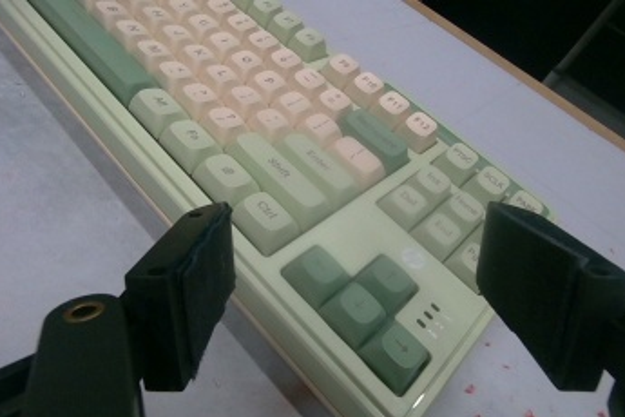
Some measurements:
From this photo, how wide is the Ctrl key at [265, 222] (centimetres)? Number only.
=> 2.2
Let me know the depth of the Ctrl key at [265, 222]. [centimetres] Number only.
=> 14.4
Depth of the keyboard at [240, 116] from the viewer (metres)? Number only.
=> 0.181
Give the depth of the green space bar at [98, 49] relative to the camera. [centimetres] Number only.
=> 17.8
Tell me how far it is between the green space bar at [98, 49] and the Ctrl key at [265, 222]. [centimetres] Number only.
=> 11.8
